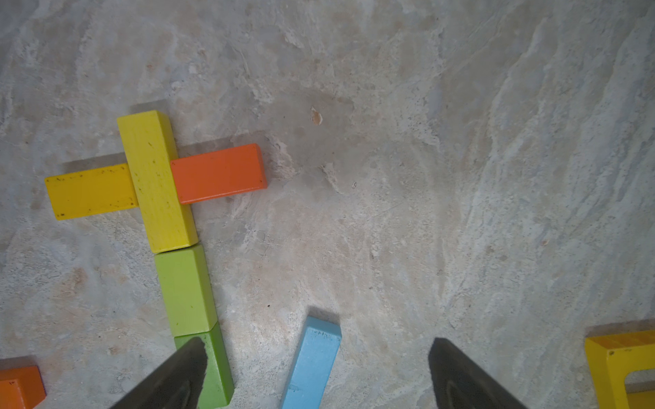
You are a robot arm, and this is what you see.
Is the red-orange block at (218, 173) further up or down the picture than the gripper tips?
up
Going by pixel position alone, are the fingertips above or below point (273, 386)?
above
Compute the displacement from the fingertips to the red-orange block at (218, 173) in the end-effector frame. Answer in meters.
0.071 to the left, 0.041 up, 0.094 forward
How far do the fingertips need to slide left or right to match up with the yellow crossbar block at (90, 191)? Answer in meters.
0.163 to the left
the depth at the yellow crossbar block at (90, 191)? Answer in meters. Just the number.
0.163
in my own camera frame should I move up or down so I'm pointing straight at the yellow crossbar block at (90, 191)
up
